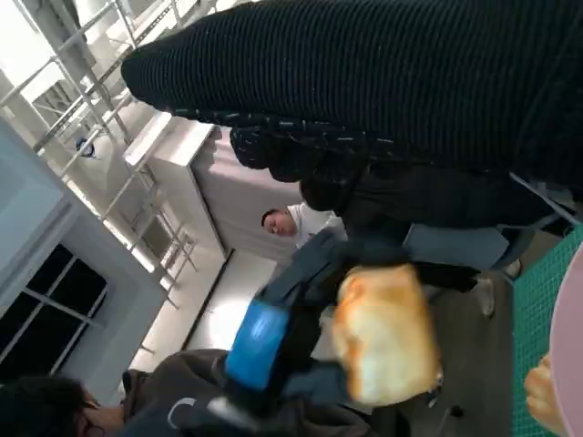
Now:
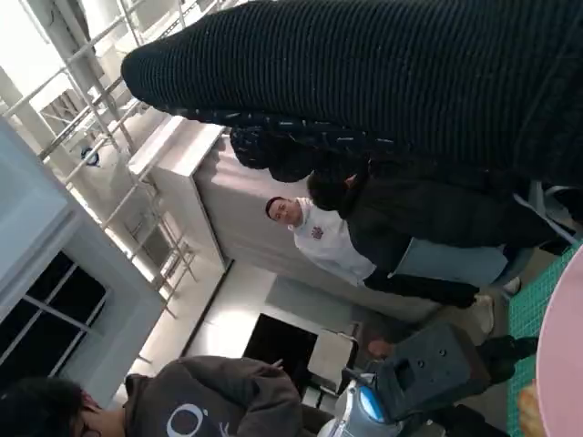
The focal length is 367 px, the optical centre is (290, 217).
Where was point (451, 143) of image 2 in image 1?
on the gripper
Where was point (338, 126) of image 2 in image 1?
on the gripper
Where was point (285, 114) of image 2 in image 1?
on the gripper
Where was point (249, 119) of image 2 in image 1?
on the gripper
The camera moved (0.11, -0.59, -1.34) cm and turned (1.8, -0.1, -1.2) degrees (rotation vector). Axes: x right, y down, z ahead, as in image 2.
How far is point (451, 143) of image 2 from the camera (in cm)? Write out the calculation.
Match in image 1: it moves with the camera, so can't triangulate
Depth ≈ 6.2 cm
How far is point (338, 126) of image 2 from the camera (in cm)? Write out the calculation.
Match in image 1: it moves with the camera, so can't triangulate
Depth ≈ 6.8 cm
